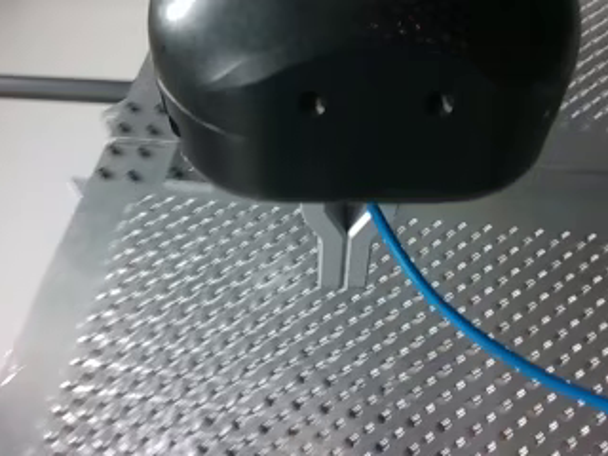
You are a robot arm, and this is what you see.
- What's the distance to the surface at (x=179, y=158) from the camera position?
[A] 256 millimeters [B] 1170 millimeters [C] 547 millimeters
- C
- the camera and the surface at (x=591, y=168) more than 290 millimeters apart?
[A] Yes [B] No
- A
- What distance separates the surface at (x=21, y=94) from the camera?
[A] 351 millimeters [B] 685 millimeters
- B
